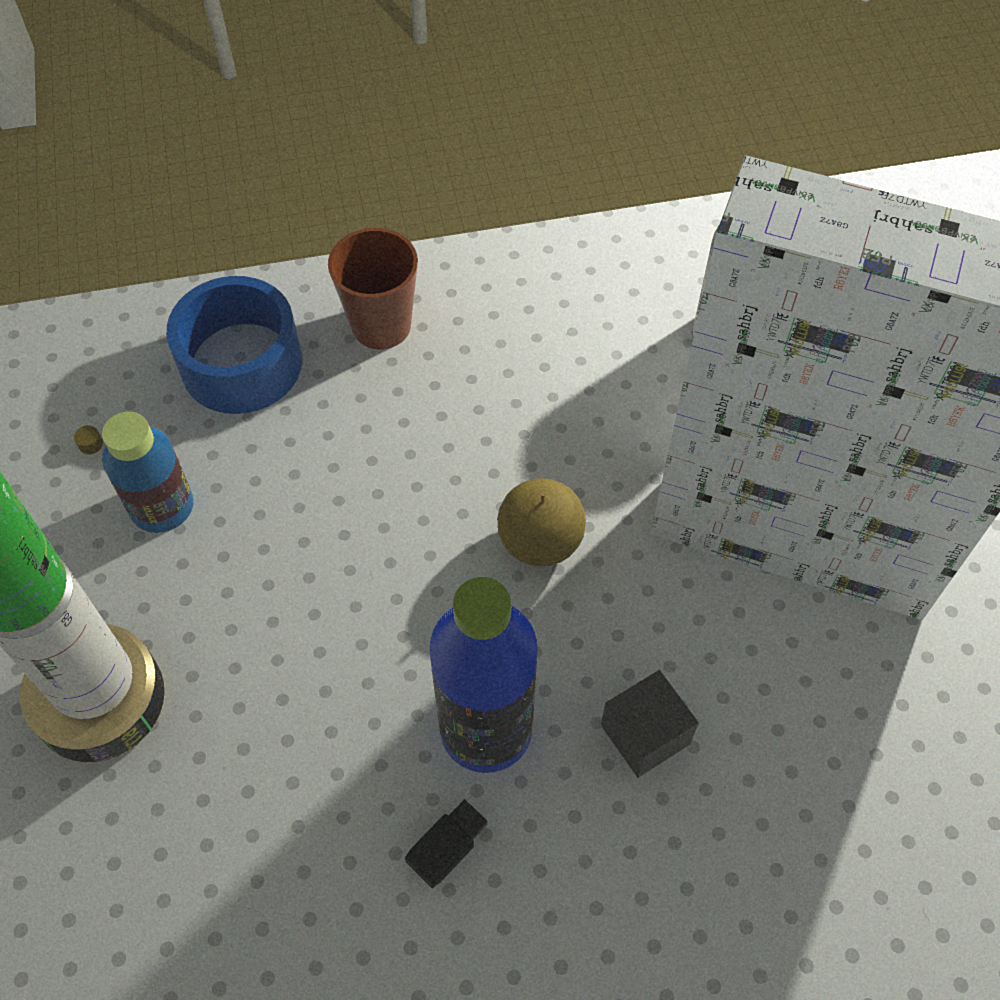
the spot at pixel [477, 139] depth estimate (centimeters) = 230.4
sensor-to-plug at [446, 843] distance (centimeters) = 75.1
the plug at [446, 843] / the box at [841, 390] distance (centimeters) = 35.4
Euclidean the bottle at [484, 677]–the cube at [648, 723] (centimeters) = 14.6
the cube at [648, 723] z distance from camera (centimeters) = 76.3
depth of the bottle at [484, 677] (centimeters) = 66.5
